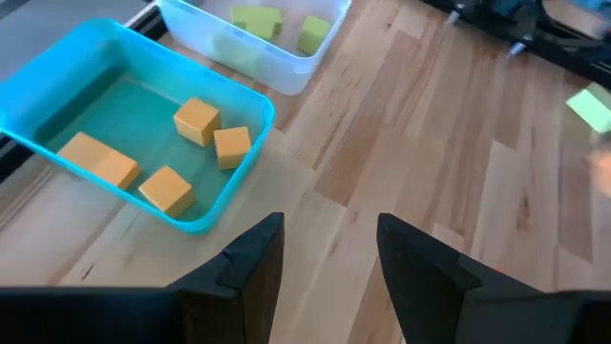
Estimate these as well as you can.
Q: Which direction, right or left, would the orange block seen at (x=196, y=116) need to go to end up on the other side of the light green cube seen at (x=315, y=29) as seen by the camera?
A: right
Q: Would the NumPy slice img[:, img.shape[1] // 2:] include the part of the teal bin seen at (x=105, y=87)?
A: no
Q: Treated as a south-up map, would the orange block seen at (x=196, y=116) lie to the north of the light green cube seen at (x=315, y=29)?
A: yes
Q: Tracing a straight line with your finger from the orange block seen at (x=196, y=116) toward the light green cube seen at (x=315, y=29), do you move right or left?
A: right
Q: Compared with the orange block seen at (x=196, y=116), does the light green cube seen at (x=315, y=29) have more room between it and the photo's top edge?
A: no
